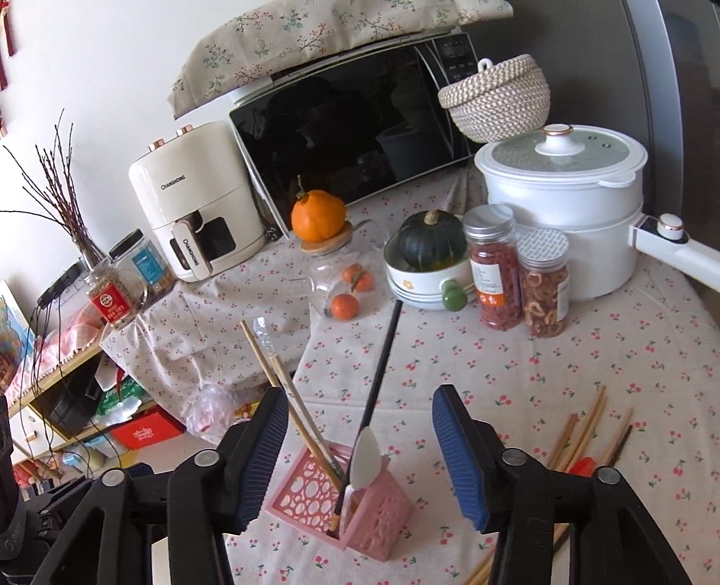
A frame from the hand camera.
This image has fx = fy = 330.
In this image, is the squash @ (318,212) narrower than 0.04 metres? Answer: no
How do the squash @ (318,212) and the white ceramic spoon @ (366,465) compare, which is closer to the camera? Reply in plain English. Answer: Between the squash @ (318,212) and the white ceramic spoon @ (366,465), the one that comes first in depth is the white ceramic spoon.
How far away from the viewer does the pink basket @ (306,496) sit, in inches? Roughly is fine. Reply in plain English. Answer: From where the picture was taken, the pink basket @ (306,496) is about 10 inches away.
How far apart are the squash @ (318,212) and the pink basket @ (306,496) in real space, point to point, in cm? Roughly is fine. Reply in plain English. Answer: The squash @ (318,212) and the pink basket @ (306,496) sit about 35 centimetres from each other.
